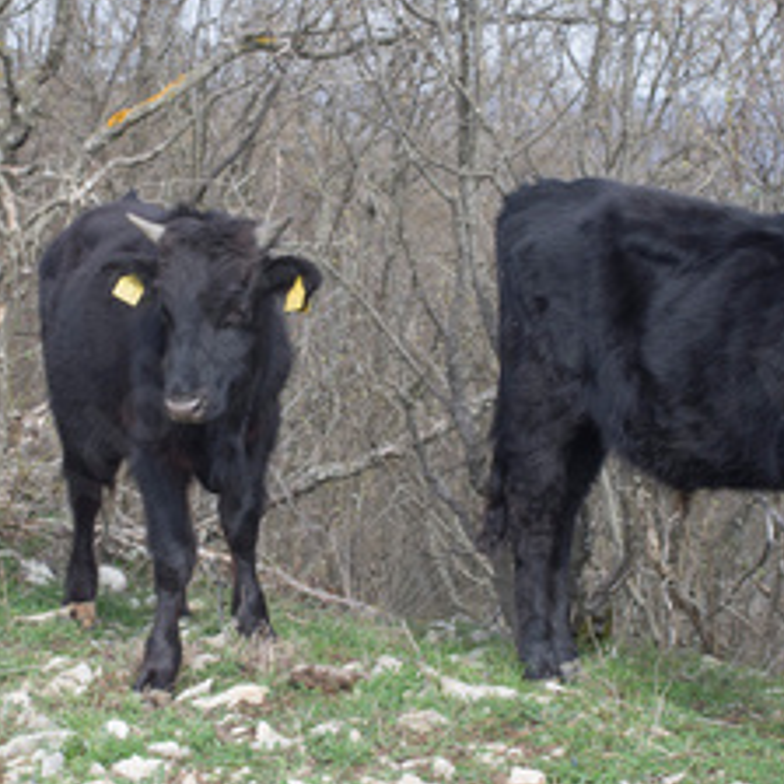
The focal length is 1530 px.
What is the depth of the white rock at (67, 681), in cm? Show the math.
Edges: (46, 690), (96, 673)
True span ≈ 20.5 cm
Span in the image = √((96 − 46)² + (690 − 673)²) = 53 px
Depth = focal length × true span ÷ span in the image = 1530 × 20.5 ÷ 53 = 591.8 cm
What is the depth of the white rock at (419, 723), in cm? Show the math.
Edges: (396, 723), (449, 721)
True span ≈ 18.4 cm
Span in the image = √((449 − 396)² + (723 − 721)²) = 53 px
Depth = focal length × true span ÷ span in the image = 1530 × 18.4 ÷ 53 = 531.2 cm
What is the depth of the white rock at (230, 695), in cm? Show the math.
Edges: (194, 702), (268, 693)
True span ≈ 27.4 cm
Span in the image = √((268 − 194)² + (702 − 693)²) = 75 px
Depth = focal length × true span ÷ span in the image = 1530 × 27.4 ÷ 75 = 559.0 cm
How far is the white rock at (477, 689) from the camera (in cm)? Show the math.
Edges: (438, 682), (518, 695)
True span ≈ 30.8 cm
Span in the image = √((518 − 438)² + (695 − 682)²) = 81 px
Depth = focal length × true span ÷ span in the image = 1530 × 30.8 ÷ 81 = 581.8 cm
